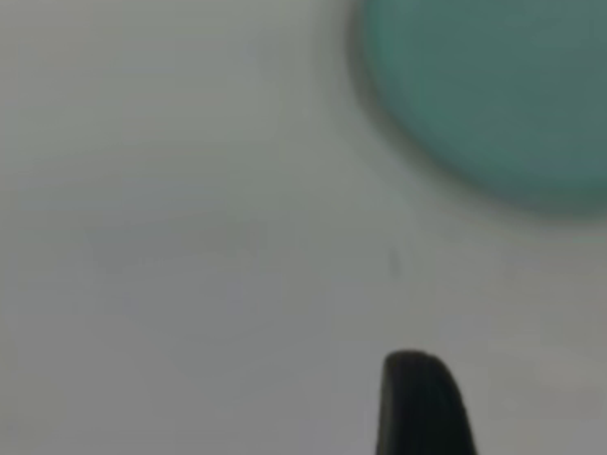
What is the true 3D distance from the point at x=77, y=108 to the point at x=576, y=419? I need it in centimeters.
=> 26.7 cm
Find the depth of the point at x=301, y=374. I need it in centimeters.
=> 43.6 cm
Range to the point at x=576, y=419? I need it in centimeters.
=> 43.9 cm
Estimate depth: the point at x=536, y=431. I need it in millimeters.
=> 436 mm
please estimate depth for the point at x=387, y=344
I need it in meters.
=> 0.444 m
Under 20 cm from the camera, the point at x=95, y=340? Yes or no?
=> no
